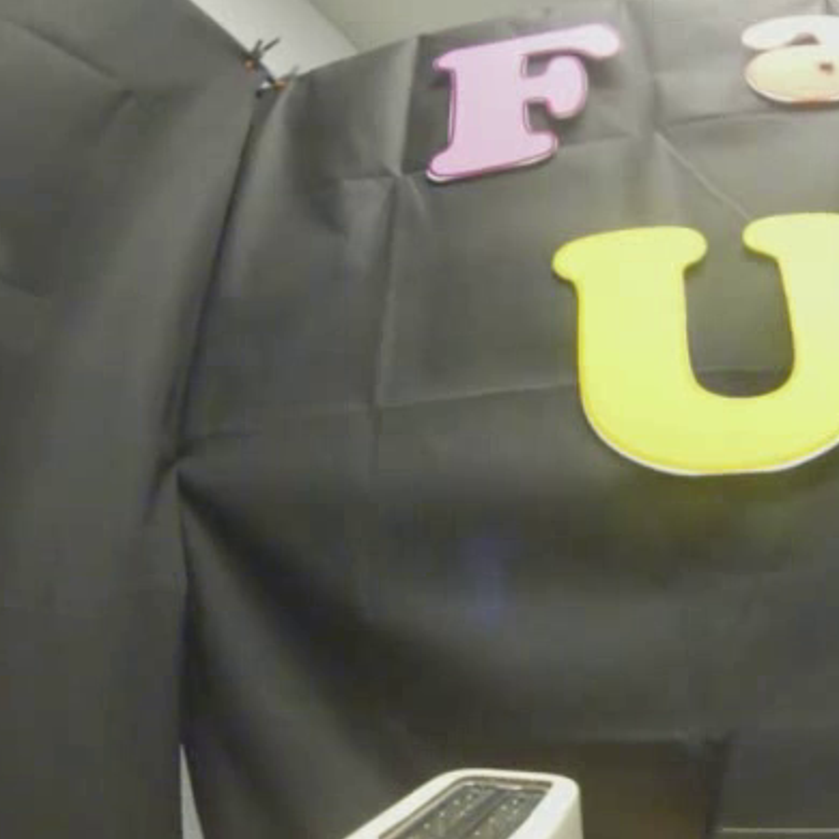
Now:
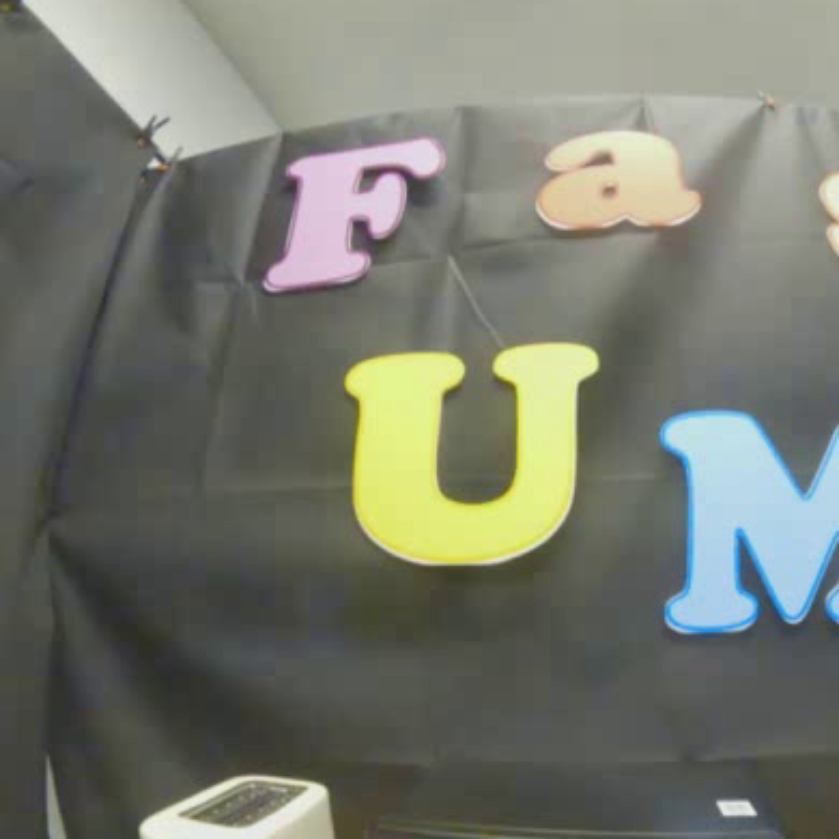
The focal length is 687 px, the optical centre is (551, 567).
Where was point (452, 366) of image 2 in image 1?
[691, 240]
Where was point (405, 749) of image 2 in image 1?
[661, 720]
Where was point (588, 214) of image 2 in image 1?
[810, 88]
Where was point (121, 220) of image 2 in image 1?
[239, 135]
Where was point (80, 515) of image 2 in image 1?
[217, 448]
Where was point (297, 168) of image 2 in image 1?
[446, 61]
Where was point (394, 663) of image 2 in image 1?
[652, 612]
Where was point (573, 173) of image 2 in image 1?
[778, 51]
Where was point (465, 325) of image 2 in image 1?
[693, 200]
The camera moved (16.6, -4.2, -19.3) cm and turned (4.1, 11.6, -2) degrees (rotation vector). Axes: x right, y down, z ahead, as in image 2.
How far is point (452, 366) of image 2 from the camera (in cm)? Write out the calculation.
Match in image 1: (691, 240)
Lens distortion: too large to triangulate
Estimated depth ≈ 93.1 cm
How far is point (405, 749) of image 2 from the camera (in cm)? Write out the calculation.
Match in image 1: (661, 720)
Lens distortion: too large to triangulate
Estimated depth ≈ 86.8 cm
